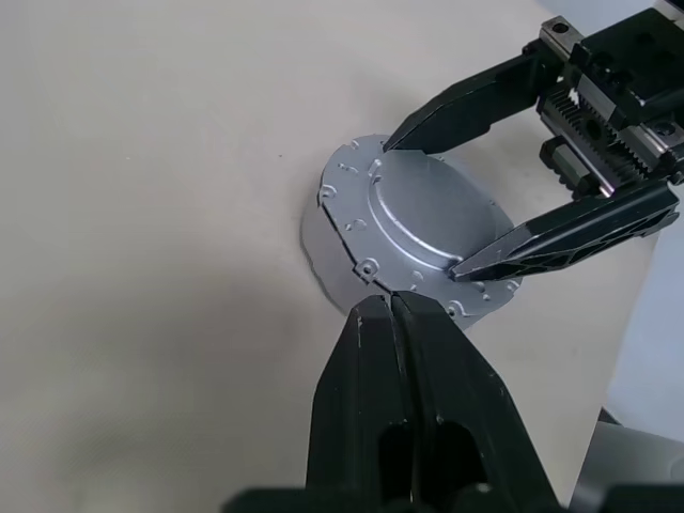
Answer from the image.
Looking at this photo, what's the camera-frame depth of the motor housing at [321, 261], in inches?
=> Somewhere near 6.4 in.
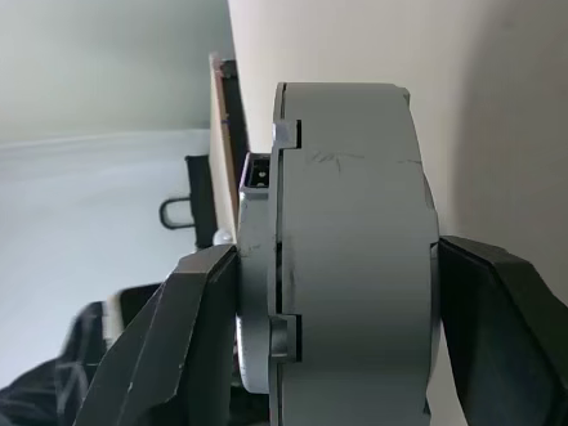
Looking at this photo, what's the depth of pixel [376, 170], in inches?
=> Somewhere near 3.7 in.
